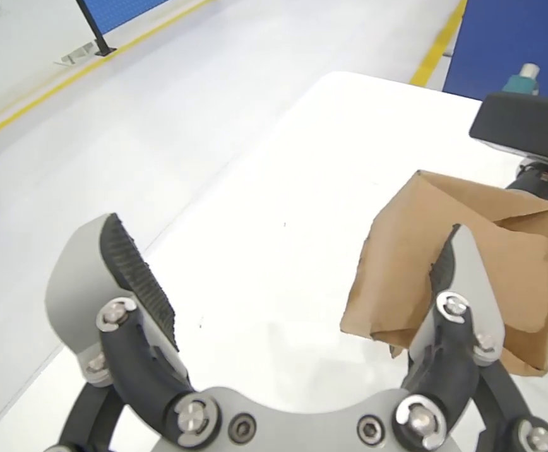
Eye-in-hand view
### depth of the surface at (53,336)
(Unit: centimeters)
About 113.9 cm

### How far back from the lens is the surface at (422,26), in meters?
About 2.075 m

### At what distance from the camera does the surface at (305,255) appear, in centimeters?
About 41.6 cm

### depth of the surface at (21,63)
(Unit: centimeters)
About 208.5 cm

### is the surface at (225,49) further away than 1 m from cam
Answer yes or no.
Yes

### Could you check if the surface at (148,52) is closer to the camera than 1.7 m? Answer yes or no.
No

